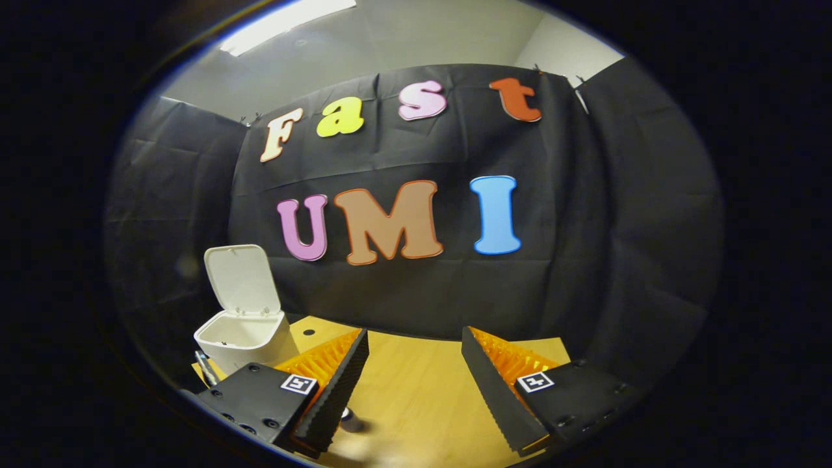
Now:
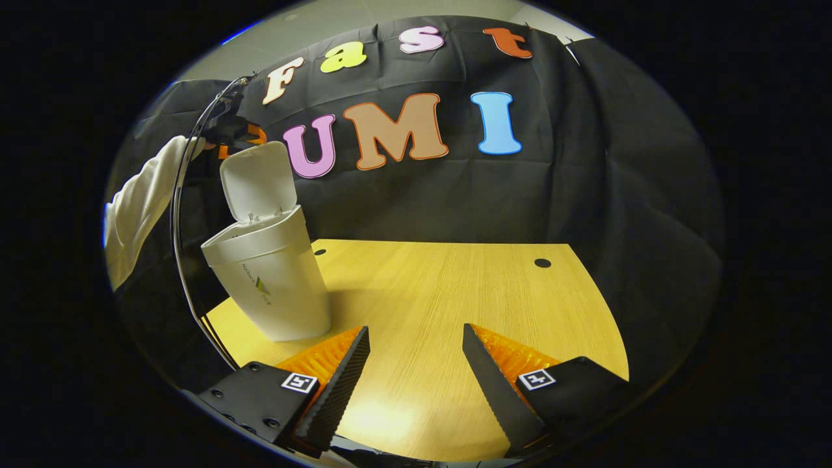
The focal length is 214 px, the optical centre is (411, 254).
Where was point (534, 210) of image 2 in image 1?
[529, 309]
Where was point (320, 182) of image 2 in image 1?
[312, 267]
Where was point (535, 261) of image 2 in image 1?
hidden
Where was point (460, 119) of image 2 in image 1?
[457, 212]
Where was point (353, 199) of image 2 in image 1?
[343, 290]
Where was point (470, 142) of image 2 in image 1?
[467, 239]
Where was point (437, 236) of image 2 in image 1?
[426, 334]
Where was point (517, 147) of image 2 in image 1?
[516, 244]
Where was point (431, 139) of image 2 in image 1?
[424, 237]
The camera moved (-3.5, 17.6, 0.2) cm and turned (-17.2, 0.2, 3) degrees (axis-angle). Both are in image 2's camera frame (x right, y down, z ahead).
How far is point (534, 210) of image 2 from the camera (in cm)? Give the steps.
Same point in image 1: (529, 309)
Lens distortion: too large to triangulate
Depth by eye ≈ 66.8 cm
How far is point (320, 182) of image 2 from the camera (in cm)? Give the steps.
Same point in image 1: (312, 267)
Lens distortion: too large to triangulate
Depth by eye ≈ 79.1 cm
